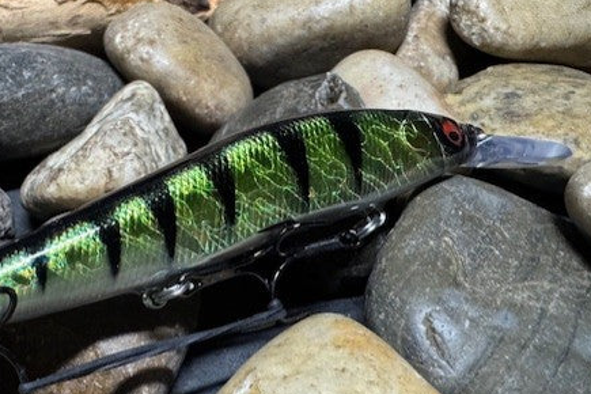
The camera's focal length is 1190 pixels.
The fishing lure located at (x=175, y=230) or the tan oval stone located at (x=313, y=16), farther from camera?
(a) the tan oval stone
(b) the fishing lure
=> (a)
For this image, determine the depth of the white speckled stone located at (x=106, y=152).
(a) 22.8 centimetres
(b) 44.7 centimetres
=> (a)
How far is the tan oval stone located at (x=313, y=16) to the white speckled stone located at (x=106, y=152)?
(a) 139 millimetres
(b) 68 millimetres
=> (b)
